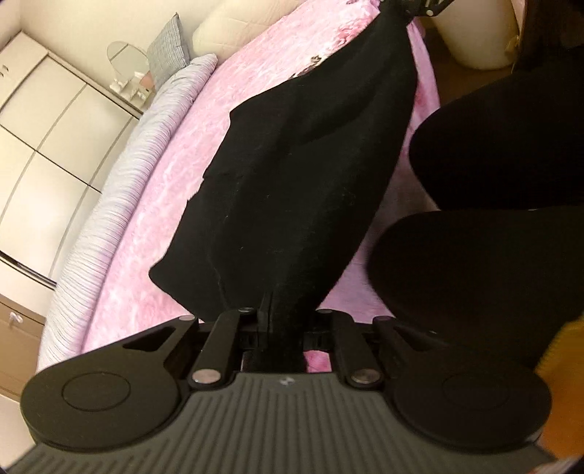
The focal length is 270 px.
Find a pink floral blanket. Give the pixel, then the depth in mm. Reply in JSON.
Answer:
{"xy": [175, 204], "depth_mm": 614}

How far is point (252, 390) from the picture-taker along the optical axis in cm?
5.5

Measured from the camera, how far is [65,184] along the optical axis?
1663mm

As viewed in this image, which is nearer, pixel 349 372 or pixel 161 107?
pixel 349 372

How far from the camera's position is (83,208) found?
1799mm

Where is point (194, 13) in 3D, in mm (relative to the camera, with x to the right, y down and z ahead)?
(-540, -1267, 1110)

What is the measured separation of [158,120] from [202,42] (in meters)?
0.572

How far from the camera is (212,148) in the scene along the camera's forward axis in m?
0.621

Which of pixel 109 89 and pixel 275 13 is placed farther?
pixel 109 89

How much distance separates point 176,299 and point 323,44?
566 mm

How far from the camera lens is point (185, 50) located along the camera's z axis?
1.200m

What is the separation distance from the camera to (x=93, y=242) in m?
0.842

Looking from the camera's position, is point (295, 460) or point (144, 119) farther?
point (144, 119)

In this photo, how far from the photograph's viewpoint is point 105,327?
61.3 centimetres

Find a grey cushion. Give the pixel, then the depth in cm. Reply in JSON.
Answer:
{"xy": [166, 50], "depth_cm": 118.8}

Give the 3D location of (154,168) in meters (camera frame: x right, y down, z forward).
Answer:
(-0.559, -0.264, 1.014)

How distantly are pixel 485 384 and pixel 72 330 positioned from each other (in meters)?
1.126

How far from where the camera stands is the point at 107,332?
584 millimetres

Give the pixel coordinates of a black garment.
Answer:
[302,175]
